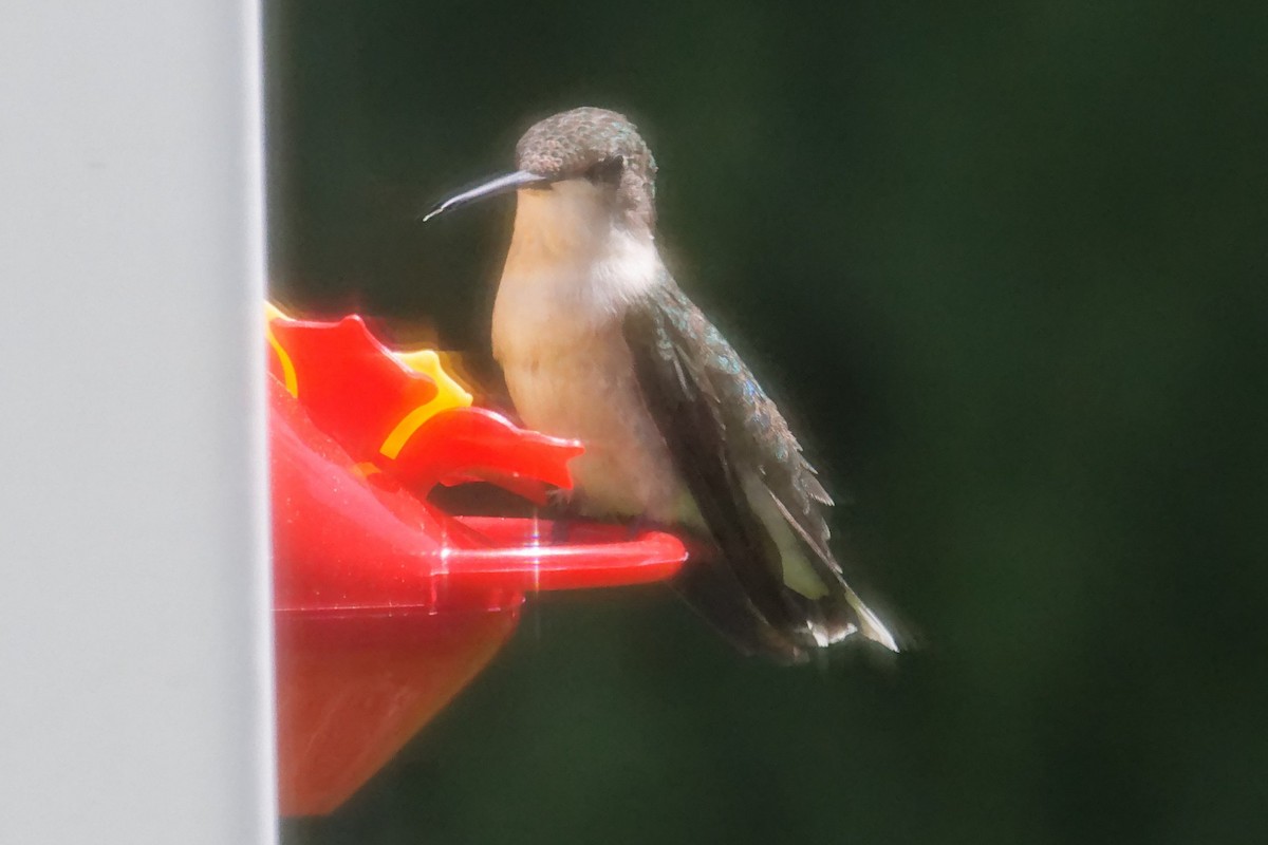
How wide is the hummingbird from the gripper's point of view? A rough figure will do.
Answer: 1 inch
Tell me how far into the scene the hummingbird sits, measured from the camera. A rough figure will do.
Answer: 11 inches
